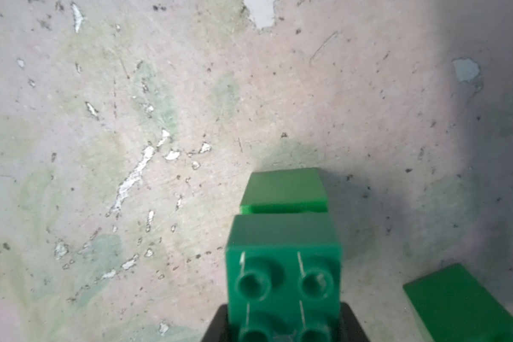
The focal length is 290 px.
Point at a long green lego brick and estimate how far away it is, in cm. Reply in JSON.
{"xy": [282, 252], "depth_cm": 7.8}
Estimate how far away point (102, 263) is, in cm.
15.2
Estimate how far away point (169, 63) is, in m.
0.131
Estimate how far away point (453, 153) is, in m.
0.137
